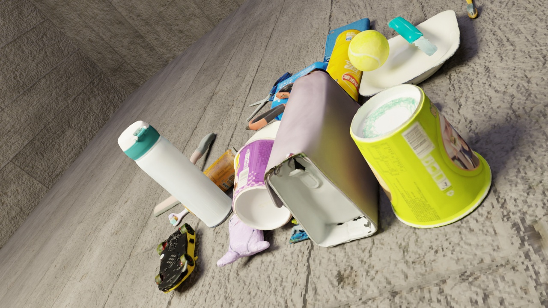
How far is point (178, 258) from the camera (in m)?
0.650
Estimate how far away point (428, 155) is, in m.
0.354
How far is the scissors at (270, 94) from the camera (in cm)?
97.5
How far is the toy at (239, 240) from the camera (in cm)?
58.9
